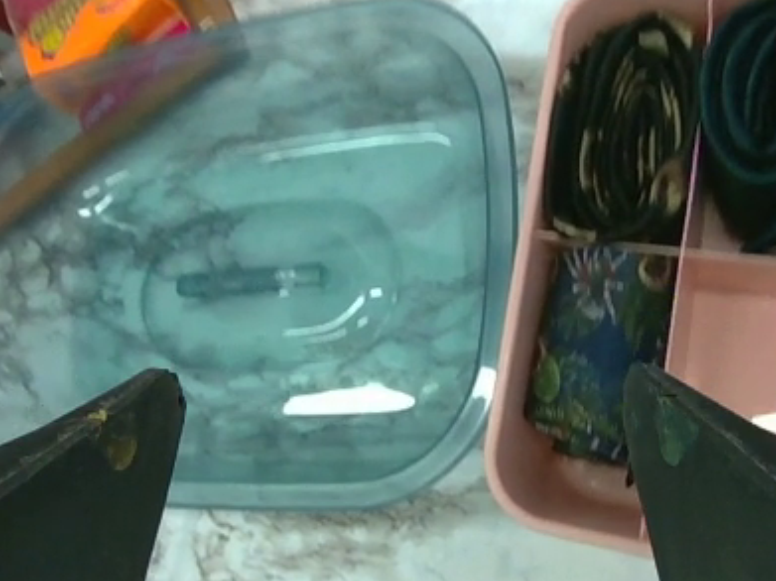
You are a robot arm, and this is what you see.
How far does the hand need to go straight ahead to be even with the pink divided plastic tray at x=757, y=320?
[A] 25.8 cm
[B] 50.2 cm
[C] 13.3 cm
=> C
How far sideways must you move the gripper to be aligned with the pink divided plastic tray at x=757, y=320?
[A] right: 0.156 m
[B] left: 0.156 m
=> A
